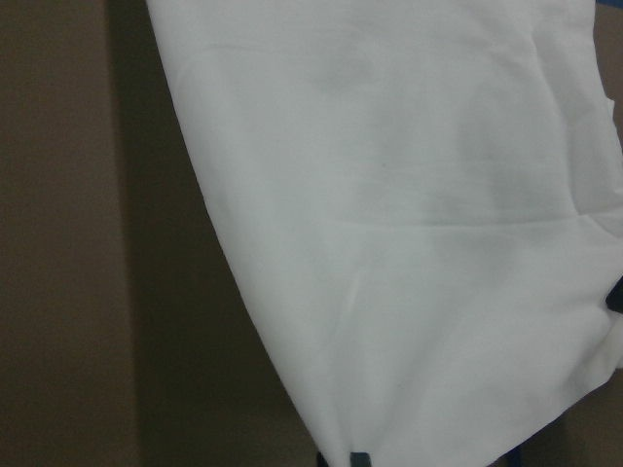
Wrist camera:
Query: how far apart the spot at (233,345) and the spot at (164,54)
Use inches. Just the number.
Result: 5.7
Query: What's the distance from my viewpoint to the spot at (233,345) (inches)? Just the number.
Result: 8.4
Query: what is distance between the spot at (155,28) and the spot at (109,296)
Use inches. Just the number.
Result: 5.2
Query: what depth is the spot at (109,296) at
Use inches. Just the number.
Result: 7.9
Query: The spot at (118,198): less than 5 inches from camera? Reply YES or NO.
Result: NO.
